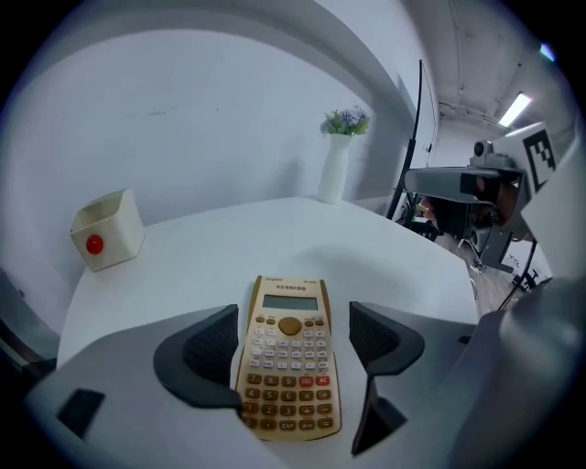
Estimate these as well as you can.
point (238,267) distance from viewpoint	8.1 in
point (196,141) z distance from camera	12.5 in
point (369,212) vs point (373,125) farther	point (373,125)
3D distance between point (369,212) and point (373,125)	30.6 in
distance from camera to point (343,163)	16.8 in
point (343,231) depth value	13.1 in
